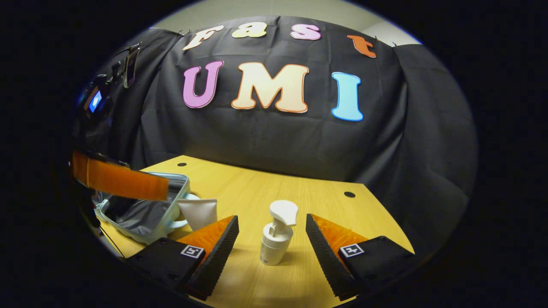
> Can you estimate how far pixel (169, 116) is from pixel (355, 237)? Give it in millimeters. A rough figure will do. Tell me briefly.
Estimated: 1130 millimeters.
> Out of pixel (362, 226) and pixel (313, 256), which one is the farther away? Answer in a sentence.
Pixel (362, 226) lies farther out.
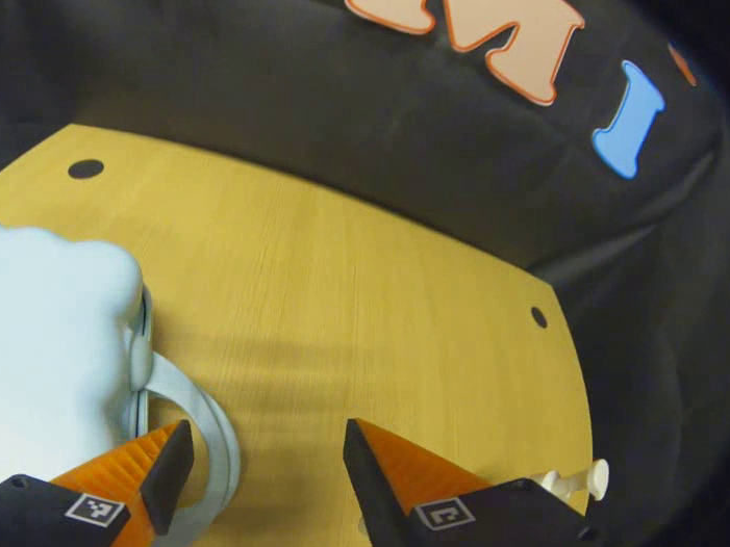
> Can you estimate how far pixel (459, 286) is from pixel (443, 278)? Give it in millimeters. A rough figure will do. Tell me briefly.
Estimated: 38 millimeters.
> Out of pixel (398, 77) and pixel (257, 347), which one is the farther away? Answer in a sentence.
Pixel (398, 77) lies farther out.
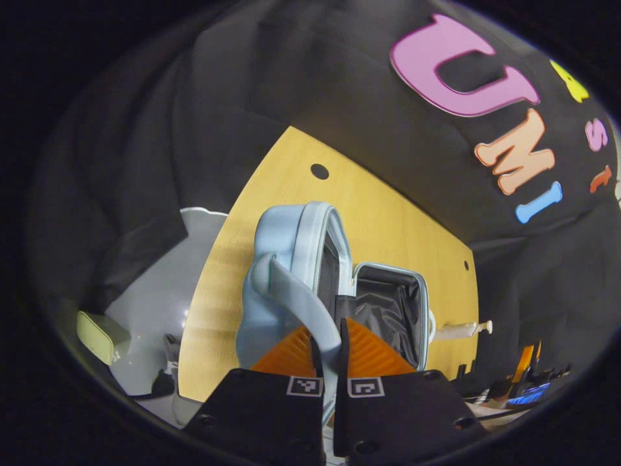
> Can you estimate how far pixel (423, 254) is from pixel (275, 161)? Give it in millimeters. A rough figure will do. Tell me briefly.
Estimated: 531 millimeters.
> Out of pixel (374, 140) and pixel (499, 287), which one is the farther away? Answer in a sentence.
Pixel (499, 287) lies farther out.
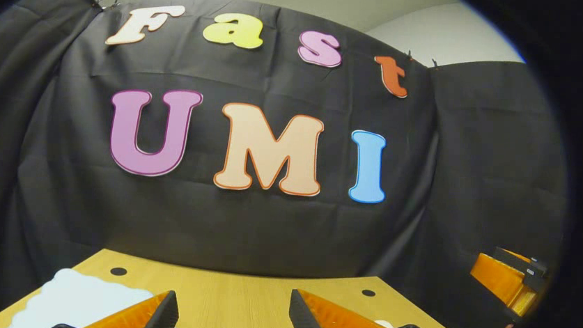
> Can you estimate how far pixel (301, 68) is from pixel (122, 134)? Give it in millimeters. A rough figure will do. Tell me briefly.
Estimated: 658 millimeters.
> Out of pixel (235, 169) and pixel (267, 299), which one is the farther away? Answer in a sentence.
Pixel (235, 169) lies farther out.
